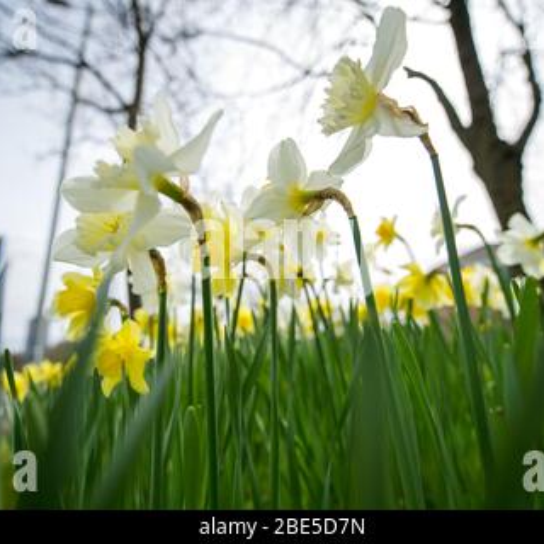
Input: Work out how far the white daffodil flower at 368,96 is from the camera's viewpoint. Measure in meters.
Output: approx. 0.325 meters
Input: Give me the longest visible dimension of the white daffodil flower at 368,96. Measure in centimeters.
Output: approx. 10.2 centimeters
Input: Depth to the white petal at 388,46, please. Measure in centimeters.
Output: approx. 30.3 centimeters
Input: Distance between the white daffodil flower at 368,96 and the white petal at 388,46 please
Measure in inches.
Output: approx. 1.2 inches
